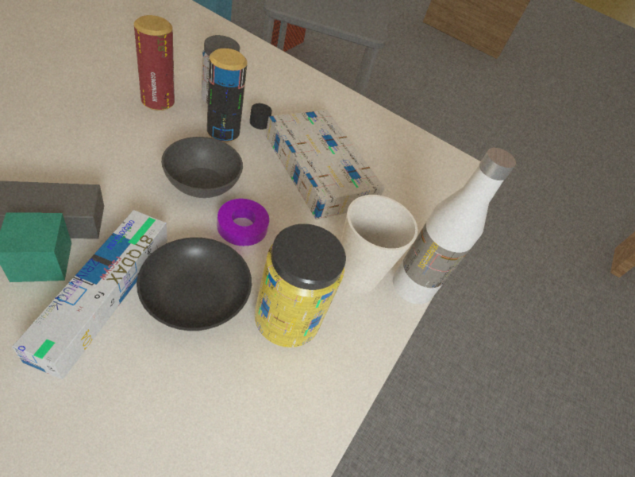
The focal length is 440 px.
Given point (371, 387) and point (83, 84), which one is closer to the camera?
point (371, 387)

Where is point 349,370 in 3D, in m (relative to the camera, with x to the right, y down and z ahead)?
(0.037, 0.152, 0.510)

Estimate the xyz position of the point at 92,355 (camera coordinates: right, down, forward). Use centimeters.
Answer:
(-23.3, 12.1, 45.8)

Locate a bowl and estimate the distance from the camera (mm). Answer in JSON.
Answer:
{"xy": [202, 166], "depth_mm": 659}

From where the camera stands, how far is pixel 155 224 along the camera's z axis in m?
0.534

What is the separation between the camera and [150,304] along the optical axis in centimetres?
48.9

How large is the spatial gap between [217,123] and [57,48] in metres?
0.348

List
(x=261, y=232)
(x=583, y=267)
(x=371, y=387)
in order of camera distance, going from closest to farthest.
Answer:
(x=371, y=387)
(x=261, y=232)
(x=583, y=267)

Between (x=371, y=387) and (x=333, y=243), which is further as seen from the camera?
(x=371, y=387)

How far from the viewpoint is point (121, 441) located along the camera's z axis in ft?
1.361

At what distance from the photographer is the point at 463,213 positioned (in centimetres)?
47.6

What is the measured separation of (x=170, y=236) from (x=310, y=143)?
0.854 ft

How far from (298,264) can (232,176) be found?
271mm

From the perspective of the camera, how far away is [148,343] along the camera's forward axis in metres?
0.479

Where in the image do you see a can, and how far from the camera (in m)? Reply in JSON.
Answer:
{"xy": [225, 94], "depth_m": 0.642}

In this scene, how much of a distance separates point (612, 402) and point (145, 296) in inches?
56.99

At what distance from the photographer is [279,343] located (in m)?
0.501

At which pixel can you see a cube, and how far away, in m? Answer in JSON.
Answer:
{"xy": [34, 246], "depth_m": 0.462}

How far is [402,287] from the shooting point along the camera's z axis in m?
0.585

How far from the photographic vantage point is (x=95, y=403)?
430 millimetres
